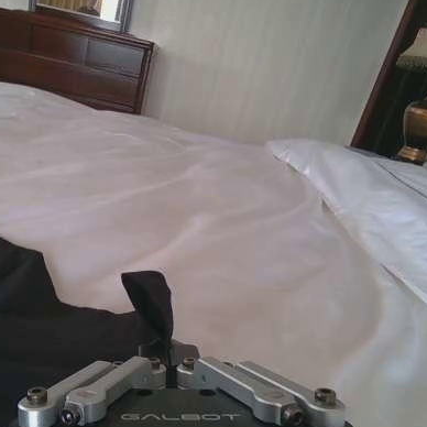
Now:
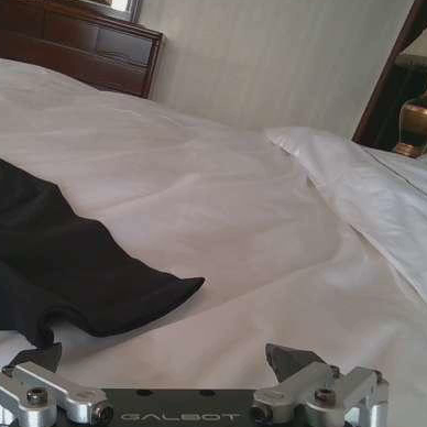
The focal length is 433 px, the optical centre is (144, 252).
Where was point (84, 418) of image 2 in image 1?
moved
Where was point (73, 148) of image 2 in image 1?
[61, 192]
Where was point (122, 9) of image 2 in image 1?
[112, 19]
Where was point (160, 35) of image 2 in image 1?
[151, 45]
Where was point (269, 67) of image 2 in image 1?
[263, 72]
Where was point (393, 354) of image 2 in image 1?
out of view
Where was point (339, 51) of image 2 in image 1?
[334, 53]
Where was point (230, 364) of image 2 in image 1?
out of view
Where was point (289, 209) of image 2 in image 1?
[314, 252]
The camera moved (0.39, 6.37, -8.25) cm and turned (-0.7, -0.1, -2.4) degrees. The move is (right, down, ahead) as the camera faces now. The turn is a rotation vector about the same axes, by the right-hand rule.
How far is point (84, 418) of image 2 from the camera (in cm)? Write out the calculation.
In image 1: it moved, so can't triangulate
Depth ≈ 12.1 cm
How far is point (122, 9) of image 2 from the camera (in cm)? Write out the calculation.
In image 1: (112, 19)
Lens distortion: small
Corrected for the turn = (112, 19) rotated by (0.7, 0.1, 2.4) degrees = (123, 11)
Disparity in y = 11 − 9 = 2 px, too small to triangulate
Depth ≈ 305.6 cm
